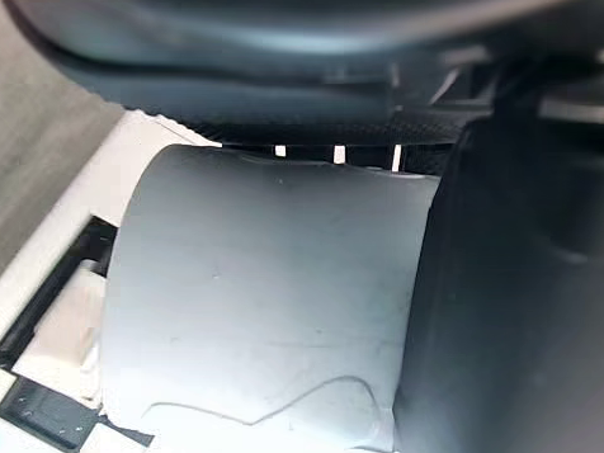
the point at 293,250 distance from lens	0.074 metres
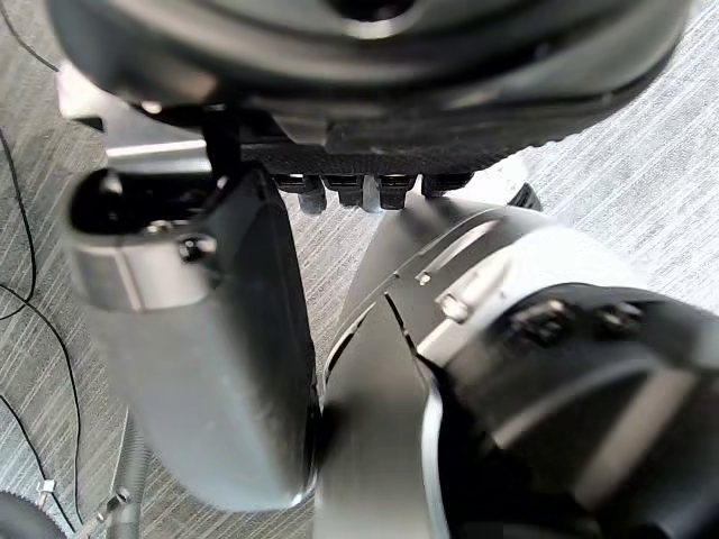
the point at 293,352 distance from lens	0.066 metres
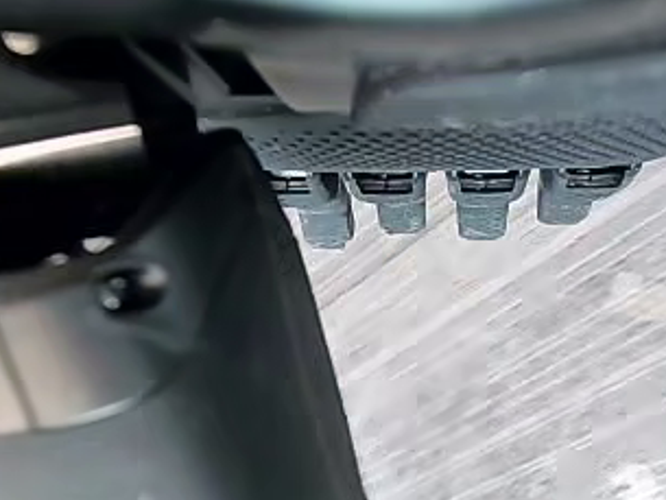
the point at 629,477 distance from lens	0.619 metres
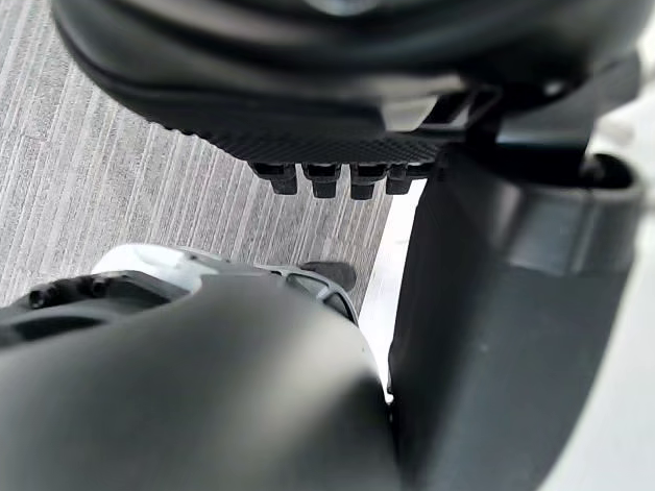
the point at 78,368 distance from lens	0.065 metres
